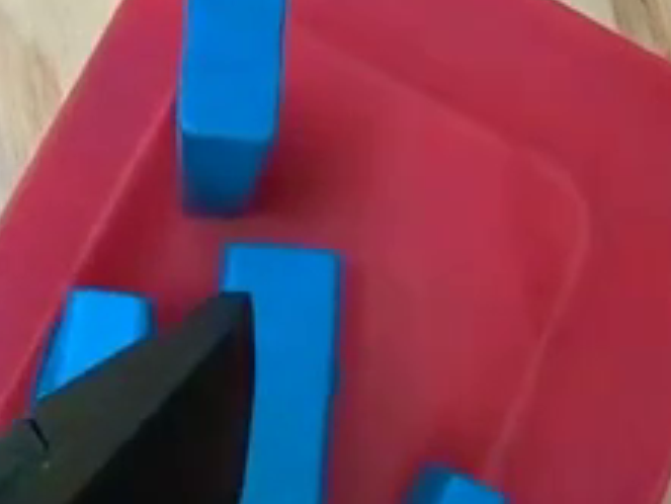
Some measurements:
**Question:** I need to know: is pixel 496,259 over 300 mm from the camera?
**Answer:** No

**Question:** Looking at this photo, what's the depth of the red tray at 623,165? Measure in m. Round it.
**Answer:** 0.22 m

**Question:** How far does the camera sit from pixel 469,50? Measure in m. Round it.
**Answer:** 0.21 m

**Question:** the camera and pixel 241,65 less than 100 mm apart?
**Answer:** No

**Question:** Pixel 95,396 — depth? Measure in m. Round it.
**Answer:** 0.08 m

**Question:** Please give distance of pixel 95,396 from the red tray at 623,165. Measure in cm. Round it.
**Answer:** 17 cm

